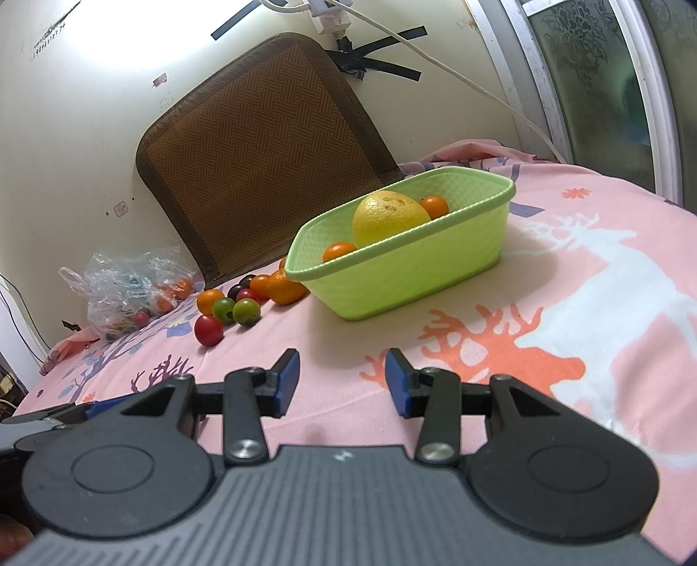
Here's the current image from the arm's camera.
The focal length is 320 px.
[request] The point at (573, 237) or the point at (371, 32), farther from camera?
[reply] the point at (371, 32)
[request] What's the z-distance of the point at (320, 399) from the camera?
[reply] It's roughly 0.169 meters from the lens.
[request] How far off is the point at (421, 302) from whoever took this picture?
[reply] About 0.207 meters.
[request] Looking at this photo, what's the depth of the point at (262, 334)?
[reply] 0.264 meters from the camera.
